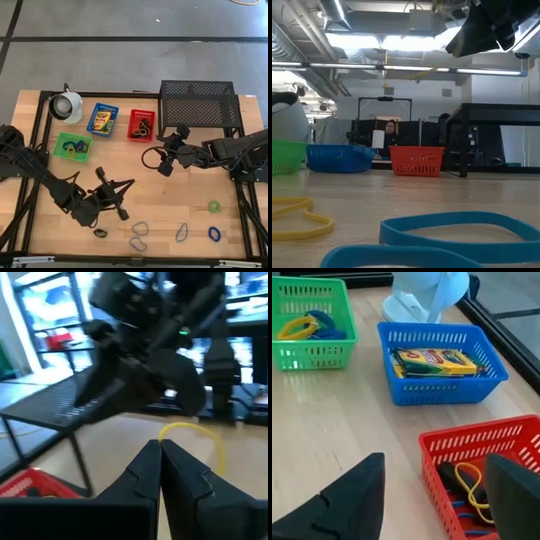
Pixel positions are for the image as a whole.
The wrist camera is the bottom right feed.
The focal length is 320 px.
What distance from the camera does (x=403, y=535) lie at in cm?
30.4

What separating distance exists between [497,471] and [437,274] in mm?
425

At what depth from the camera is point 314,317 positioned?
47.4cm

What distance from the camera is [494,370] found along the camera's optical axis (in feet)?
1.403

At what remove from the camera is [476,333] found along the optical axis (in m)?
0.470

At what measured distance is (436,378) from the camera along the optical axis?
15.08 inches

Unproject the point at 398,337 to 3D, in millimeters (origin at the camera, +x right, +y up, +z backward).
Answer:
(-11, 95, -451)

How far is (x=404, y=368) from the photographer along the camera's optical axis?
16.08 inches

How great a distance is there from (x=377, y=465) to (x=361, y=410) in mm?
311

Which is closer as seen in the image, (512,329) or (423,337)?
(423,337)

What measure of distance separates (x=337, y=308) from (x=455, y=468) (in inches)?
12.19

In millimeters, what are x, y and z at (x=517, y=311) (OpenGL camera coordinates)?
(846, 718, -2431)

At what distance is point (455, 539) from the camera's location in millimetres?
286

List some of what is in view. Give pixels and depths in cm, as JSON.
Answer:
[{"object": "green basket", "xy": [305, 324], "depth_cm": 47.9}, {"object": "red basket", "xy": [454, 514], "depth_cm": 26.7}, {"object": "blue basket", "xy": [441, 363], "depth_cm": 42.5}]

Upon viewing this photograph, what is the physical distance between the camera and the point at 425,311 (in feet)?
1.776

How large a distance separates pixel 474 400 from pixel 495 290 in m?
2.467

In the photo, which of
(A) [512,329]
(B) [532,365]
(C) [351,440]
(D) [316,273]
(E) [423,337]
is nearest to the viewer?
(C) [351,440]

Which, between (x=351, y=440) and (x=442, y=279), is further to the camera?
(x=442, y=279)
